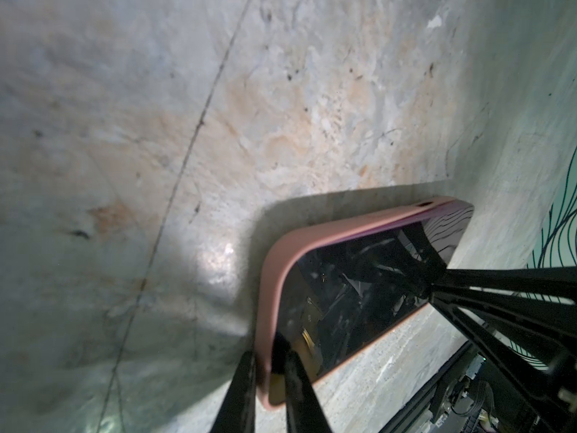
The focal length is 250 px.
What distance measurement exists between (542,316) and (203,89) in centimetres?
17.3

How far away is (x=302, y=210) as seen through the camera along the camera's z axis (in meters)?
0.092

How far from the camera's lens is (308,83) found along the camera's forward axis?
7.9 cm

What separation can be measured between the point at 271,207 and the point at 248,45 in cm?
4.3

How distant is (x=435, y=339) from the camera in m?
0.260

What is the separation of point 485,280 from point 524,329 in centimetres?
3.1

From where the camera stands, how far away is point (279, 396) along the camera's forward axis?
0.094 m

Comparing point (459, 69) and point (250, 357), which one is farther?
point (459, 69)

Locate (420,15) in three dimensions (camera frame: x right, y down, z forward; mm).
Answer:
(52, -75, 104)

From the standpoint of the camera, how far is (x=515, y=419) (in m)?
0.318

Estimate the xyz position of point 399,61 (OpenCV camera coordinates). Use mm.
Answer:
(44, -58, 104)

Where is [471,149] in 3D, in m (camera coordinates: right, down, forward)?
(0.121, -0.041, 0.177)

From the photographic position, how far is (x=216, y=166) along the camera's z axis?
67mm

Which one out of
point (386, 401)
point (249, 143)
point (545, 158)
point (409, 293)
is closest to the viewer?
point (249, 143)

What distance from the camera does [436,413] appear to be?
32.2cm

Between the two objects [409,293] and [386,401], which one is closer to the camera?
[409,293]

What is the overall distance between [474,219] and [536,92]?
0.367ft

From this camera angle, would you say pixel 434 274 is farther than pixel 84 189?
Yes

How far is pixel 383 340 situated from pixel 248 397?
13.7 centimetres

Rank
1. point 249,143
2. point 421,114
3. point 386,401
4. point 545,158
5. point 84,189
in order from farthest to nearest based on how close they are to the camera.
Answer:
point 545,158
point 386,401
point 421,114
point 249,143
point 84,189

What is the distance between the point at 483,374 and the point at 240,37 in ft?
1.534

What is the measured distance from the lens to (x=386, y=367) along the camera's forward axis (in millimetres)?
195

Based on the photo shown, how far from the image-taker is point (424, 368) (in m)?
0.265
